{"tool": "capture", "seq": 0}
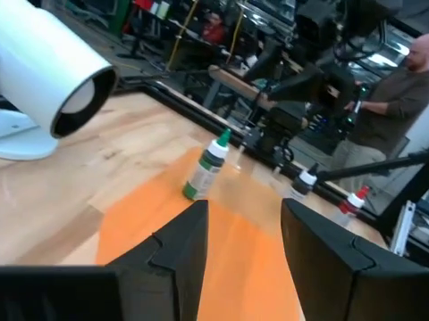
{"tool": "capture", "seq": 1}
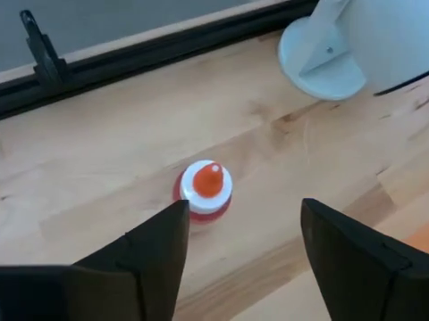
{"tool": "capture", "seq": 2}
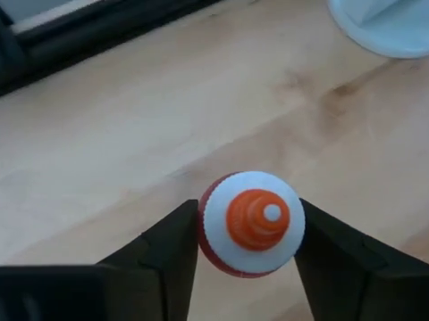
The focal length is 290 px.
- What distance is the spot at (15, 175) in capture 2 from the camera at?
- 18 cm
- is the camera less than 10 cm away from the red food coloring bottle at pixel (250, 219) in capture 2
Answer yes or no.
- yes
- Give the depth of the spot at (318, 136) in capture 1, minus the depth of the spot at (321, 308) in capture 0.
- 22 cm
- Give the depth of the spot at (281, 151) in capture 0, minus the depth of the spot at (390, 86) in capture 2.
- 58 cm
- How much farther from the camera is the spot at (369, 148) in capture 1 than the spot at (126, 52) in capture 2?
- 10 cm
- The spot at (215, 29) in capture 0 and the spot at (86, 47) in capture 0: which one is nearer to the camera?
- the spot at (86, 47) in capture 0
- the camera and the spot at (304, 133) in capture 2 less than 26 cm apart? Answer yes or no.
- yes
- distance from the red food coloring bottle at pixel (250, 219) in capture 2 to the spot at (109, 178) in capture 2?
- 13 cm
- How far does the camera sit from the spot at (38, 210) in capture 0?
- 31 cm
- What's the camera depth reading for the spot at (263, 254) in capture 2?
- 8 cm
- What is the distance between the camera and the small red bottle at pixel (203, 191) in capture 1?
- 15 cm
